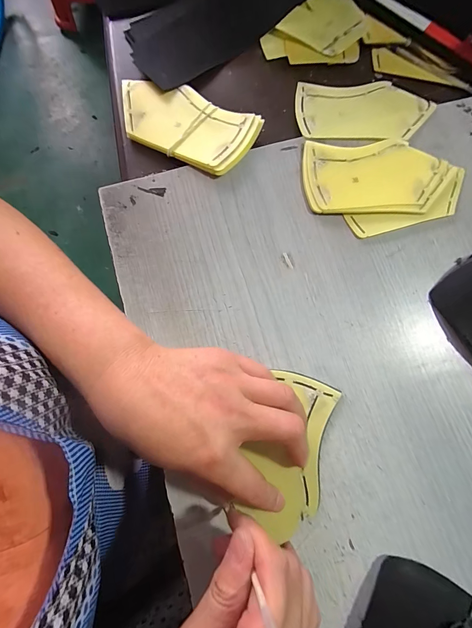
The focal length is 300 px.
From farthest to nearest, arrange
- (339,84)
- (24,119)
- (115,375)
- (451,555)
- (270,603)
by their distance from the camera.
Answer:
(24,119), (339,84), (451,555), (115,375), (270,603)

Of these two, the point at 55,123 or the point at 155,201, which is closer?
the point at 155,201

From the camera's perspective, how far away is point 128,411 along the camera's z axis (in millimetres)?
184

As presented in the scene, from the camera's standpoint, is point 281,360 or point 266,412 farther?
point 281,360

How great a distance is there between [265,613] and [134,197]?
0.32 meters

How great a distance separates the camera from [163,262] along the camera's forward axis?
27.3cm

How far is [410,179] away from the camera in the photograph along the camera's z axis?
0.29 meters

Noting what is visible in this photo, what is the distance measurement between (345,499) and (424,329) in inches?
6.26

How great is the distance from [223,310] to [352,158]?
0.20m

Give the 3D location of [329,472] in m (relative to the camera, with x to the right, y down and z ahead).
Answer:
(0.075, 0.127, 0.238)

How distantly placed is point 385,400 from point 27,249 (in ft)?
1.02

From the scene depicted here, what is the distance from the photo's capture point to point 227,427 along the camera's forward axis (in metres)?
0.19

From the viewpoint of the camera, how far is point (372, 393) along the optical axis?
0.25 m

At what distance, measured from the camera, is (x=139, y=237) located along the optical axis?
0.905 ft

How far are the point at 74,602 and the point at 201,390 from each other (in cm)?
13.2

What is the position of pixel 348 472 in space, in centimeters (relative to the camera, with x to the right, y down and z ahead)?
(9.0, 12.7, 24.0)

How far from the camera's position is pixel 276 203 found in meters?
0.29

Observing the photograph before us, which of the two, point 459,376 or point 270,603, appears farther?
point 459,376

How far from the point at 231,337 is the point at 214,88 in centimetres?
27.5

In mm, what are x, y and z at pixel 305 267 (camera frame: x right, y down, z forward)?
(64, -44, 276)

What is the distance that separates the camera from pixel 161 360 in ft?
0.69

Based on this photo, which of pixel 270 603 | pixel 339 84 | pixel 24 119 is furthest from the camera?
pixel 24 119

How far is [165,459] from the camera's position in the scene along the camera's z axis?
181 millimetres
